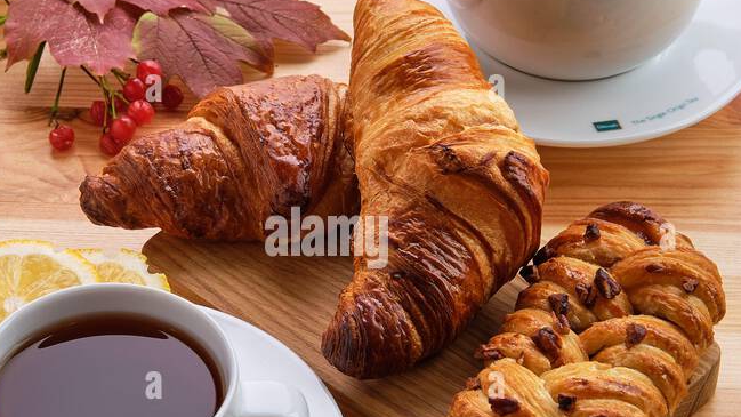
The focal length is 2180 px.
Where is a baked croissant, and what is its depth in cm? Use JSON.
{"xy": [426, 189], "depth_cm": 77.5}
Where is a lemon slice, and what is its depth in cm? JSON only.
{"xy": [0, 291], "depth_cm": 75.7}
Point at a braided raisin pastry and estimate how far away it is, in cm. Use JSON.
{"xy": [589, 357], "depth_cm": 75.4}
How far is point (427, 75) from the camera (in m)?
0.81
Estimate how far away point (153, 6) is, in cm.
90.9
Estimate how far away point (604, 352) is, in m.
0.75
